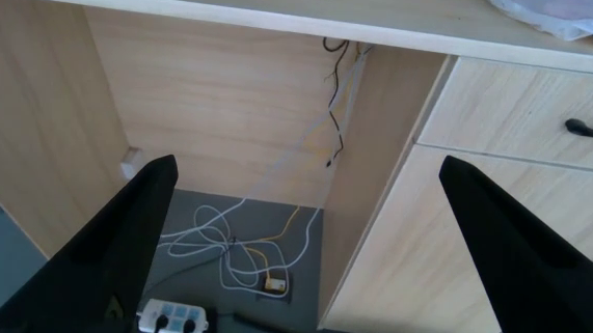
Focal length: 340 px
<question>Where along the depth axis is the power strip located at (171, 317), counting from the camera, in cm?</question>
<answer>93.8 cm from the camera.</answer>
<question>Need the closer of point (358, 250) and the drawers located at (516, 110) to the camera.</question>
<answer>That would be the drawers located at (516, 110).</answer>
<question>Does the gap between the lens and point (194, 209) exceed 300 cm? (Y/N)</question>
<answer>N</answer>
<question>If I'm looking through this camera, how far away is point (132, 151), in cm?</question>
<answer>113.4 cm or so.</answer>
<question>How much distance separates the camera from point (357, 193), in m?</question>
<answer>I'd say 0.735 m.</answer>
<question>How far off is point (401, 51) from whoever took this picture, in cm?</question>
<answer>56.3 cm or so.</answer>
